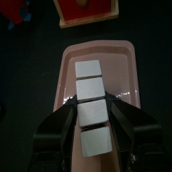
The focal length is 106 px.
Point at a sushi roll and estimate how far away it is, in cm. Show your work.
Position in the image: (91, 111)
Edge pixels: (78, 116), (107, 110)
Size in the image = √((107 - 78)² + (116 - 110)²) = 30 px
True size ≈ 3.4 cm
Distance = focal length · true size / size in the image = 106 · 3.4 / 30 = 12.0 cm
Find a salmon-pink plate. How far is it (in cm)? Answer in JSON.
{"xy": [127, 74], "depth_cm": 19.9}
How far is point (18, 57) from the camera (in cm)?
27.0
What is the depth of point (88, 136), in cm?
11.4
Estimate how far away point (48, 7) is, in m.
0.315
